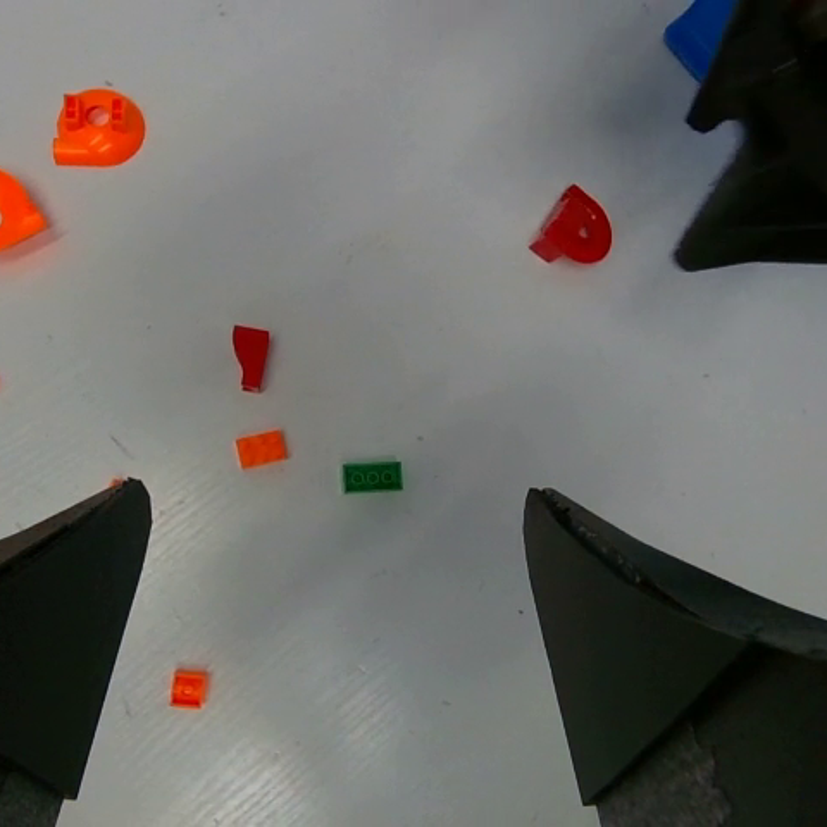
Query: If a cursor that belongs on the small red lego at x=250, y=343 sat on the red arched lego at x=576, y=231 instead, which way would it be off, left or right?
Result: right
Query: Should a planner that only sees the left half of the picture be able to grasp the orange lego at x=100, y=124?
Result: yes
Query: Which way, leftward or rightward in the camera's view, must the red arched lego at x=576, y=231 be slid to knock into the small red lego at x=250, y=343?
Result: leftward
